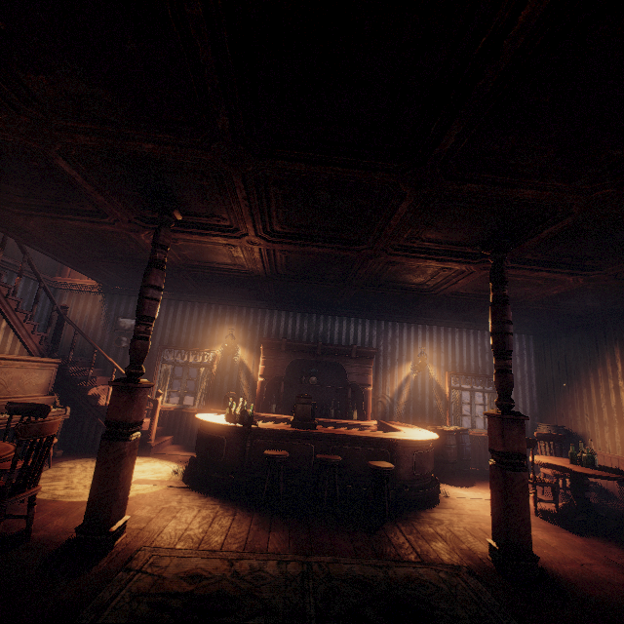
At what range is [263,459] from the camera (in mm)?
5445

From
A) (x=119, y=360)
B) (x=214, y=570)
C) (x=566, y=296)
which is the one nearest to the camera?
(x=214, y=570)

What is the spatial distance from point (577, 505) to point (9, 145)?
9415 millimetres

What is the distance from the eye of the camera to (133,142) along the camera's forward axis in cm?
304

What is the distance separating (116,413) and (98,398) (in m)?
4.35

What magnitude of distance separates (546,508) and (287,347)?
6.13 m

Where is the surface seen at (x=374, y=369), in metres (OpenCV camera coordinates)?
(1.77, 1.61, 8.78)

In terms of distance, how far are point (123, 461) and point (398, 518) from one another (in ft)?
12.4

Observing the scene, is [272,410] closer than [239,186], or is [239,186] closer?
[239,186]

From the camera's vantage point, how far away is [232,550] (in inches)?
131

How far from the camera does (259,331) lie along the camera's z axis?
28.8 ft

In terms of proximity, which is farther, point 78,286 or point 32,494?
point 78,286

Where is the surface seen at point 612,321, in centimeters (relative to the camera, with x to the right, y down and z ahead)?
(678, 21, 704)

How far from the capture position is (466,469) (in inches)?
293

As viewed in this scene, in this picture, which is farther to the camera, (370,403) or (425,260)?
(370,403)

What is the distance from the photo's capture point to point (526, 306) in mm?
7211

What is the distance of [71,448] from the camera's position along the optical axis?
6660 mm

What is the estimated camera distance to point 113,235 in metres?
5.26

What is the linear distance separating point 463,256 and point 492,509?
135 inches

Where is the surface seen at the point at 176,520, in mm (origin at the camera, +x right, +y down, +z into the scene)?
(-1698, 2618, 3924)

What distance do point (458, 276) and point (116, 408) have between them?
563 centimetres

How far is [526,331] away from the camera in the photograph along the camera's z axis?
9.27 meters

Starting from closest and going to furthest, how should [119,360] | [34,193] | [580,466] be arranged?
[34,193]
[580,466]
[119,360]
